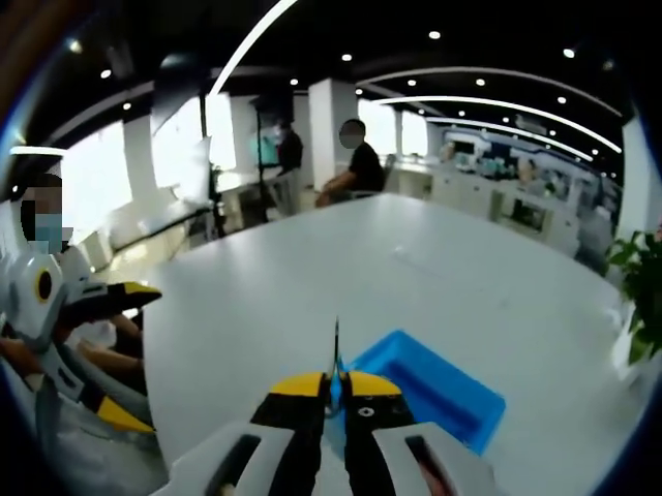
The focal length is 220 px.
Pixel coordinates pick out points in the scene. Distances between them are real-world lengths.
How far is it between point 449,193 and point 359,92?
3166 millimetres

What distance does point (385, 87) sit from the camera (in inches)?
130.18

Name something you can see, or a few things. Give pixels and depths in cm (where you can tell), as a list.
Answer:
- container (434,393): 21.4 cm
- tweezers (335,345)

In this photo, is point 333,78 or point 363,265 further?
point 333,78

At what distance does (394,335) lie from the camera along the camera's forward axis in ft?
0.820

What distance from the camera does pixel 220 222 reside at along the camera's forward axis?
0.829 meters

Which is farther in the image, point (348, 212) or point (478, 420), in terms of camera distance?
point (348, 212)

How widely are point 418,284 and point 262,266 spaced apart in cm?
35.5

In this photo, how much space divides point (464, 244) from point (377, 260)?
1.004 feet

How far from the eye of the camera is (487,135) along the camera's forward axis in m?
3.592

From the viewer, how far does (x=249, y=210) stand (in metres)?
2.440

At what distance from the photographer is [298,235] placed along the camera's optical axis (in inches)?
26.00

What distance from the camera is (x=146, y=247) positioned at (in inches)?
100.87

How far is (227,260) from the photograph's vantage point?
0.537 m

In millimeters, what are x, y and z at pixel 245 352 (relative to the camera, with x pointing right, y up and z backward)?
(-130, -132, -289)

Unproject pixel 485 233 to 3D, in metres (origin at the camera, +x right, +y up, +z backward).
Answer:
(0.551, 0.113, -0.653)

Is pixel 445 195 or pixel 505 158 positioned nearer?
pixel 445 195

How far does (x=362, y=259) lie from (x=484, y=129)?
571.8 cm
